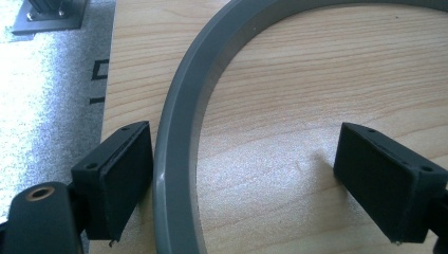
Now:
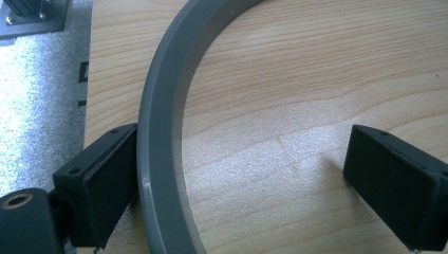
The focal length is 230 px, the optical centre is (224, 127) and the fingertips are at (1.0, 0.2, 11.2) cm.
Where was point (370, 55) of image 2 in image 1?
[396, 81]
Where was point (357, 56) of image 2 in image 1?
[383, 82]
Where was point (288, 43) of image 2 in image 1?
[311, 64]
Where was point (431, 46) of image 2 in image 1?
out of view
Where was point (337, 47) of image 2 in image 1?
[361, 70]
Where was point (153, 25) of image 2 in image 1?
[173, 38]
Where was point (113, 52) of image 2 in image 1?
[132, 63]
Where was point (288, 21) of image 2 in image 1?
[311, 41]
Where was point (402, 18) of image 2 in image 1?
[431, 43]
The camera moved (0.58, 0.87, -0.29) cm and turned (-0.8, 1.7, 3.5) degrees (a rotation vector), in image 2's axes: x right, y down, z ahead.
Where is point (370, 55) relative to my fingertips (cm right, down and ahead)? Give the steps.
Same point in image 1: (396, 81)
Lens distortion: small
Without the rotation = (396, 81) rotated by (0.8, -1.7, -3.5) degrees = (383, 69)
Shift in y = 69 - 55 = 14 px
Pixels from centre = 69 - 127 = -58 px
Depth = (focal length * move down - pixels from centre * move ahead) / shift = (230 * 0.87 - (-58) * (-0.29)) / 14 = (200.1 - 16.82) / 14 = 183.28 / 14 = 13.1 cm
Right of the camera = (x - centre x) * depth / focal length = (370 - 224) * 13.1 / 230 = 8.3 cm
Down from the camera = (y - centre y) * depth / focal length = (55 - 127) * 13.1 / 230 = -4.1 cm
From the fingertips = (right, down, depth) - fingertips = (8.3, -4.1, 13.1) - (1.0, 0.2, 11.2) = (7.3, -4.3, 1.9) cm
If I closed now, would that point be between the fingertips? no
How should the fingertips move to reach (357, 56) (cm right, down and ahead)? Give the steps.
Same point in image 1: (383, 82)
Lens distortion: small
Without the rotation = (383, 82) rotated by (0.8, -1.7, -3.5) degrees = (371, 70)
Shift in x = 371 - 357 = 14 px
Pixels from centre = 371 - 224 = 147 px
Depth = (focal length * move right - pixels from centre * move ahead) / shift = (230 * 0.58 - 147 * (-0.29)) / 14 = (133.4 - (-42.63)) / 14 = 176.03 / 14 = 12.6 cm
Right of the camera = (x - centre x) * depth / focal length = (357 - 224) * 12.6 / 230 = 7.3 cm
Down from the camera = (y - centre y) * depth / focal length = (56 - 127) * 12.6 / 230 = -3.9 cm
From the fingertips = (right, down, depth) - fingertips = (7.3, -3.9, 12.6) - (1.0, 0.2, 11.2) = (6.3, -4.1, 1.4) cm
If I closed now, would that point be between the fingertips? no
